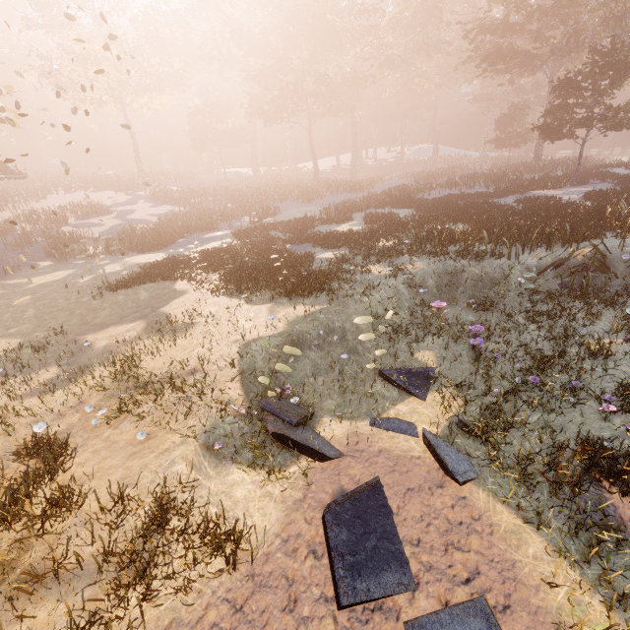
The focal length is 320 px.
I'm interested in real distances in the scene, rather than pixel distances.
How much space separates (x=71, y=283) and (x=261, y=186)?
33168 millimetres

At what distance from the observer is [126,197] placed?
39000 millimetres

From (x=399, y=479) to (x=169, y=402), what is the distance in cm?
547

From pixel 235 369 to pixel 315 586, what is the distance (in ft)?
15.8

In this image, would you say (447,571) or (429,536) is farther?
(429,536)

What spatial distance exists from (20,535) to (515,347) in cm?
1146

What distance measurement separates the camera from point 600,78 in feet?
66.3

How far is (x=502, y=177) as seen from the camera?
1255 inches

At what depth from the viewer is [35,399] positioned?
868cm

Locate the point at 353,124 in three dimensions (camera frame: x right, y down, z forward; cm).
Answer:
(660, -3235, 5350)

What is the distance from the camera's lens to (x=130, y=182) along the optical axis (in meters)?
44.5

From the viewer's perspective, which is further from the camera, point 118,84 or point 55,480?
point 118,84

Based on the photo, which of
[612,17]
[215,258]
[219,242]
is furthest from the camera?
[612,17]

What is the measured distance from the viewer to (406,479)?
5680 mm

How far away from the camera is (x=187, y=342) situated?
989 cm

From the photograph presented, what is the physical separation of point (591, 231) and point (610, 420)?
10712 millimetres

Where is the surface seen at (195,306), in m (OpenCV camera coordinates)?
(-4.73, -0.33, 12.46)

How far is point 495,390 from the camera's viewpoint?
711 cm

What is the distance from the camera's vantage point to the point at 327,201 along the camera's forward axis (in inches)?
1518

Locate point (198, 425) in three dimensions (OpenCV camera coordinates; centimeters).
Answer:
(-255, 242, 688)

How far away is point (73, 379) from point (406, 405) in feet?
30.6

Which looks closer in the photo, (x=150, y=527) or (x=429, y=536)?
(x=429, y=536)

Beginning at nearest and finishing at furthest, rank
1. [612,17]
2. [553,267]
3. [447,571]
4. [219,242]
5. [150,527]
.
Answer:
[447,571] < [150,527] < [553,267] < [219,242] < [612,17]
